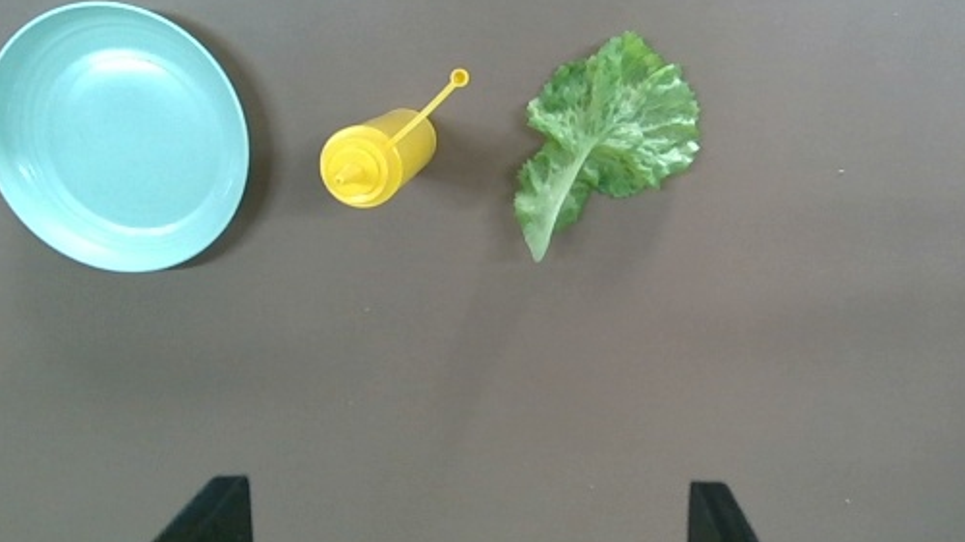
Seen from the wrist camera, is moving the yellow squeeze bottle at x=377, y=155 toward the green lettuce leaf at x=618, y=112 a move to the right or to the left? right
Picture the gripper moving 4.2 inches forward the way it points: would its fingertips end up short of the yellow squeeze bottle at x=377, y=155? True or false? true
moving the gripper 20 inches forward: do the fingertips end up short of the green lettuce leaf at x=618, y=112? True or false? false
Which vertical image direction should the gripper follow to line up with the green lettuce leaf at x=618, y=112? up
